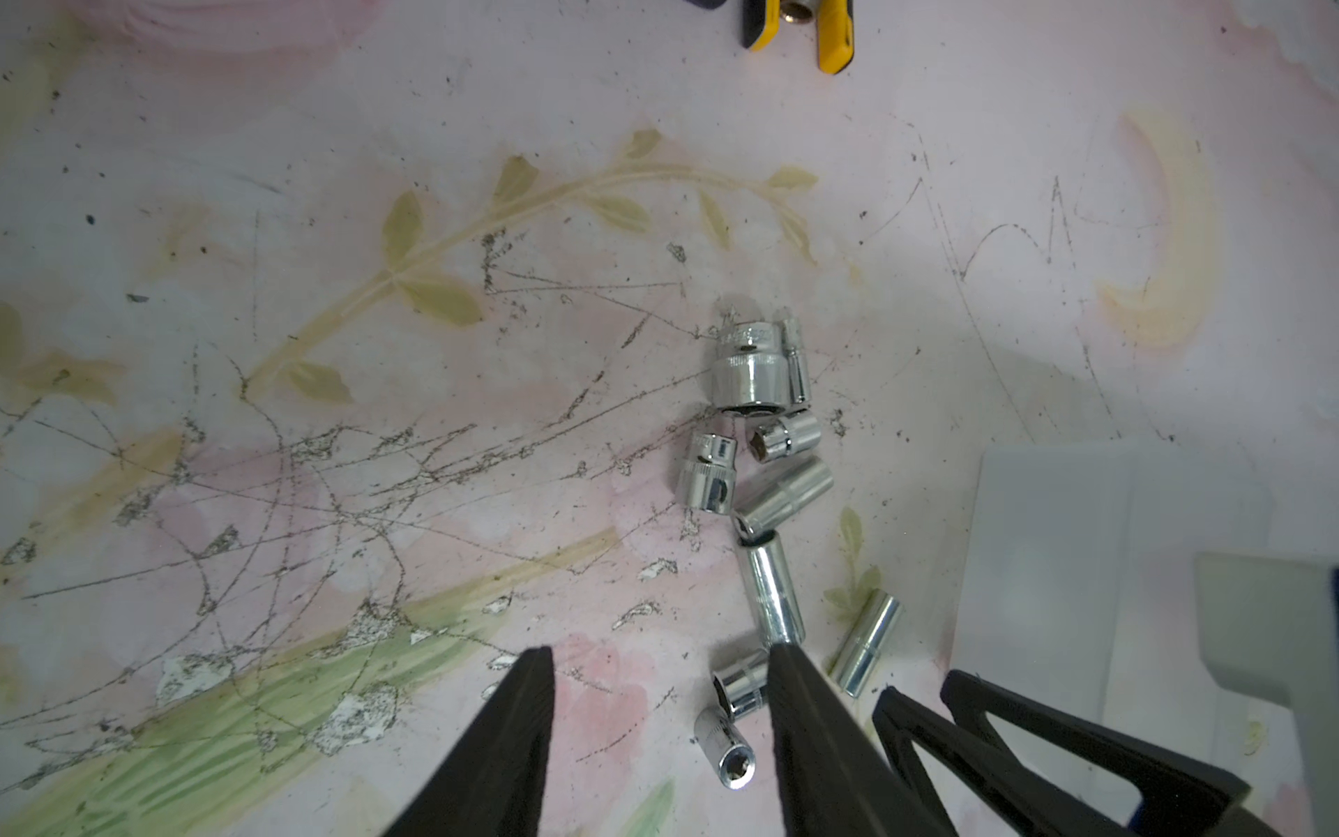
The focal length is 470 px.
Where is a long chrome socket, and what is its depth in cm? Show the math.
Position in the image: (806, 480)
Edges: (737, 529), (828, 468)
Span in the image = √((828 − 737)² + (529 − 468)²) = 110 px
Actual span ≈ 5.1 cm
Depth = focal length × actual span / span in the image = 470 × 5.1 / 110 = 21.8 cm
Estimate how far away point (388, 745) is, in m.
0.170
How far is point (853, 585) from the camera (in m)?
0.236
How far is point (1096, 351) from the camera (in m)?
0.297
